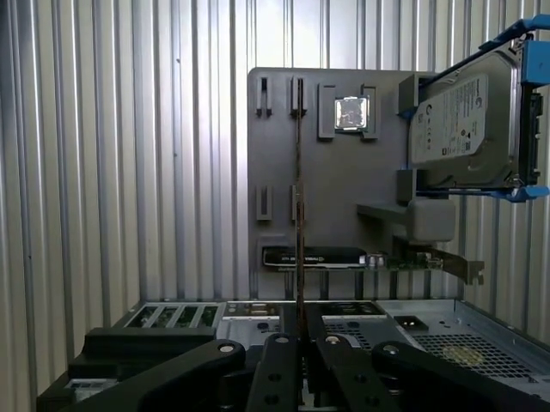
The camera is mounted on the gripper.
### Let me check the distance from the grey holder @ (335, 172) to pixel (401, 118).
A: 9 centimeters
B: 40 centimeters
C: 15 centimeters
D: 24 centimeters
A

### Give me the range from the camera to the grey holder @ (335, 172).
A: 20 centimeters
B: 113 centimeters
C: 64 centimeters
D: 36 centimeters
D

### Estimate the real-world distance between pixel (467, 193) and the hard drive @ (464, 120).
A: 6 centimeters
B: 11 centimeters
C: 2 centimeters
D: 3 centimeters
A

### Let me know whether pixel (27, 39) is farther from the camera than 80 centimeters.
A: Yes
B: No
B

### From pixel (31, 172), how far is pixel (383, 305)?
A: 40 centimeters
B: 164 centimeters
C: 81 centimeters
A

